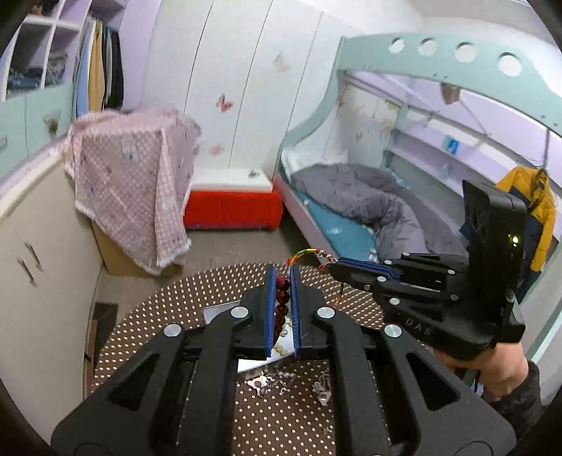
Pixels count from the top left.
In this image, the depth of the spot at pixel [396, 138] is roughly 187 cm.
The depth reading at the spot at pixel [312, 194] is 136 cm.
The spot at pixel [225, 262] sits 132 cm from the camera.
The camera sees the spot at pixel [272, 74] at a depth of 130 cm.
